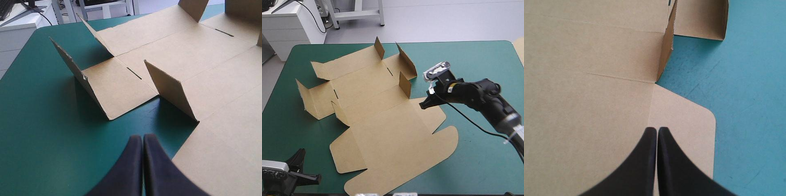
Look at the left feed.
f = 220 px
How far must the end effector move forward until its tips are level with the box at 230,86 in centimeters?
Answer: 28.2 cm.
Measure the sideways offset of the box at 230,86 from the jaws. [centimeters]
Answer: Right 16.7 cm.
